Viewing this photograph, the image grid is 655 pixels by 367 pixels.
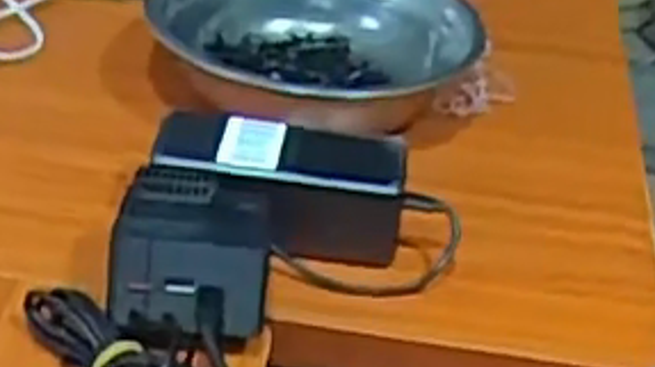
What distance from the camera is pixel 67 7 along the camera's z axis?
867mm

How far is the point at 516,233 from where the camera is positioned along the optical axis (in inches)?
27.60

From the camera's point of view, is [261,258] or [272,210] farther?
[272,210]

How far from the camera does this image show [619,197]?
0.74 meters

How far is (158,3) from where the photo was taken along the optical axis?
2.744 ft

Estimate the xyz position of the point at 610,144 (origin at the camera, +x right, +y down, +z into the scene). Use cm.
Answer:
(17.3, -2.4, 79.6)

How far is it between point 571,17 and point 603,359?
391 millimetres

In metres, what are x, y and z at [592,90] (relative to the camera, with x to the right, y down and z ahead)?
(0.173, -0.061, 0.853)

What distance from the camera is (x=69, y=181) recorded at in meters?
0.71

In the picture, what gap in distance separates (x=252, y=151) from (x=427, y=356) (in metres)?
0.13

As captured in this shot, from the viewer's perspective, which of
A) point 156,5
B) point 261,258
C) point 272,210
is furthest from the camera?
point 156,5

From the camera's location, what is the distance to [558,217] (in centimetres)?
71.9

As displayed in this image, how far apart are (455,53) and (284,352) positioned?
254mm

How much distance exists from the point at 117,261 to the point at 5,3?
1.188ft

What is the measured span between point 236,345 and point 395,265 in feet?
0.37

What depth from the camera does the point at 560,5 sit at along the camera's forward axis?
0.96 meters

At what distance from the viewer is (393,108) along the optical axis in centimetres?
73.3

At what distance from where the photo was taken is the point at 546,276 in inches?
26.54

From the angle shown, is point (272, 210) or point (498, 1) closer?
point (272, 210)

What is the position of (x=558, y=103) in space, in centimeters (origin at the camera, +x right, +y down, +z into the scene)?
(14.6, -5.1, 82.8)

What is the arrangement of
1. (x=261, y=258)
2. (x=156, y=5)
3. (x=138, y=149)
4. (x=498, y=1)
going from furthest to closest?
(x=498, y=1), (x=156, y=5), (x=138, y=149), (x=261, y=258)

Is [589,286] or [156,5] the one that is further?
[156,5]

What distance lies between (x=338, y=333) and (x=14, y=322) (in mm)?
152
